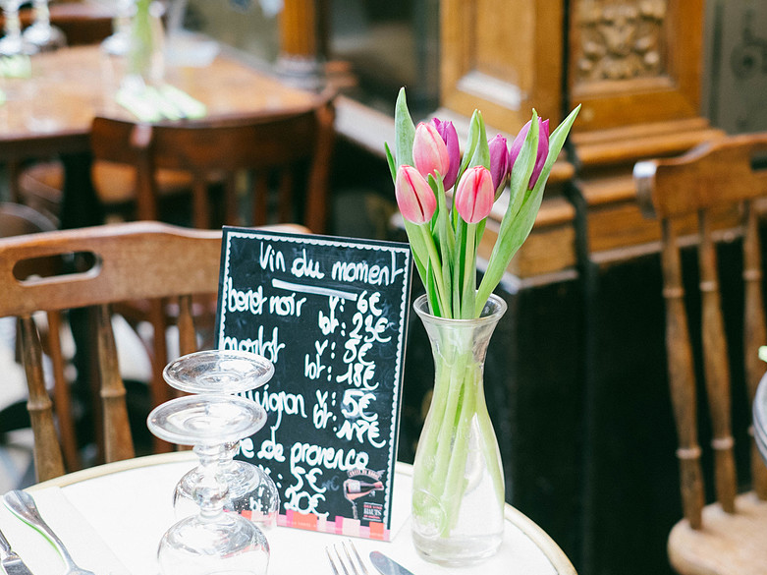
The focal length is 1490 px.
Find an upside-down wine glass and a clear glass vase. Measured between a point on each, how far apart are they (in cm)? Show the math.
Upside-down wine glass: at (233, 472), depth ≈ 110.2 cm
Clear glass vase: at (458, 445), depth ≈ 116.9 cm
Offset in the image plane ≈ 16.5 cm
Depth offset = 116.9 − 110.2 = 6.7 cm
Total distance = √(offset in the image plane² + depth offset²) = √(16.5² + 6.7²) = 17.8 cm
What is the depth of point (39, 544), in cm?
119.8
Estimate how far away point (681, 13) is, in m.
1.88
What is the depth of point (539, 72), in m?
1.80
